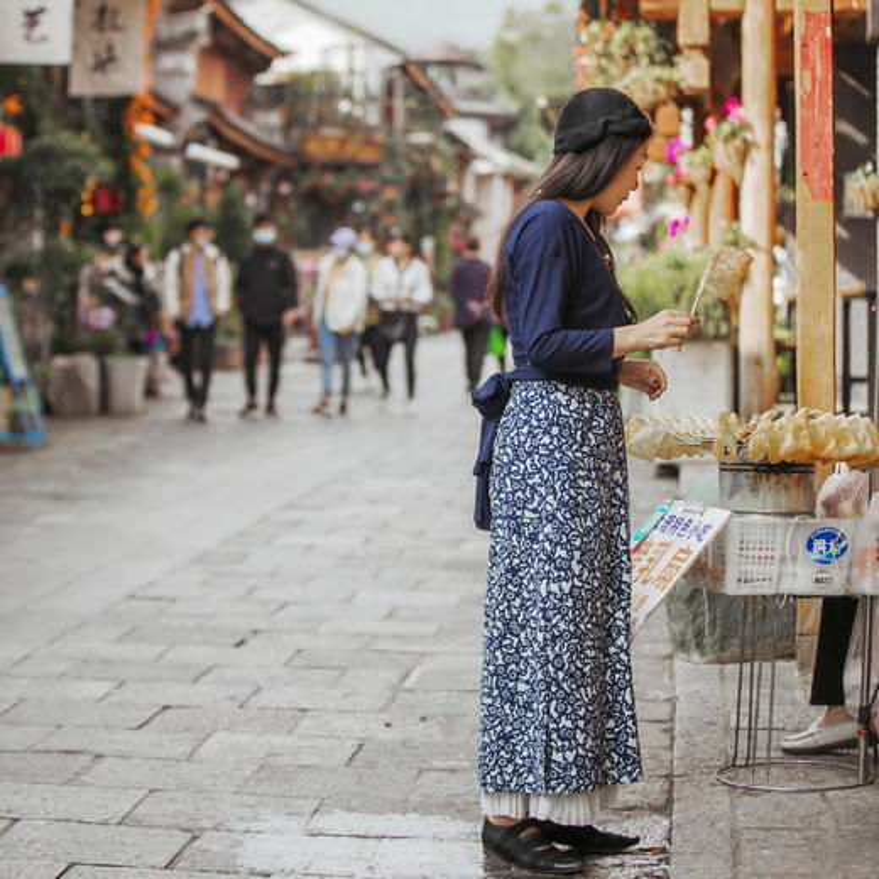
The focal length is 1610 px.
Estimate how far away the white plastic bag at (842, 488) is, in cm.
437.5
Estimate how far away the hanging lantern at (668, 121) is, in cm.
1121.9
